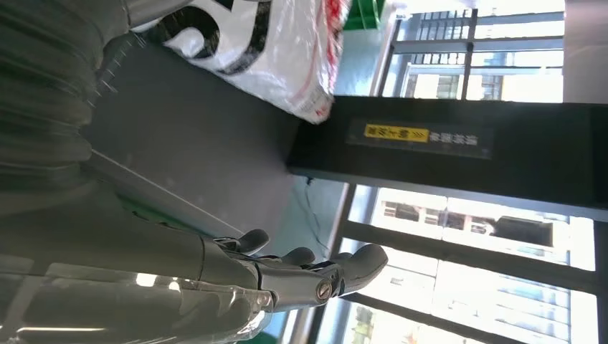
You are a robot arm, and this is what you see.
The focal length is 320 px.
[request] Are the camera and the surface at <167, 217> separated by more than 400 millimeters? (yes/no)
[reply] No.
